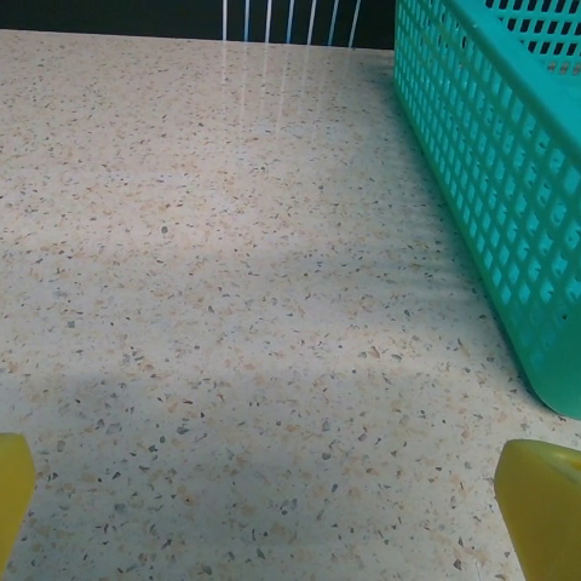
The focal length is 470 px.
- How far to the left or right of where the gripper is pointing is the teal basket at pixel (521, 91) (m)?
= right by 0.080
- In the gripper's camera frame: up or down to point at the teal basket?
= up
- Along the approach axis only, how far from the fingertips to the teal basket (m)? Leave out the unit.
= 0.093
